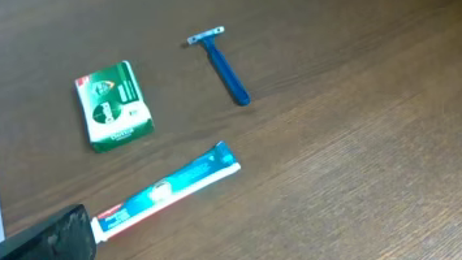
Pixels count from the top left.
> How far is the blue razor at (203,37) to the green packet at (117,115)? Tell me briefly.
Estimated: 5.6 inches.
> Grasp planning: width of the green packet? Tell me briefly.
The green packet: about 2.2 inches.
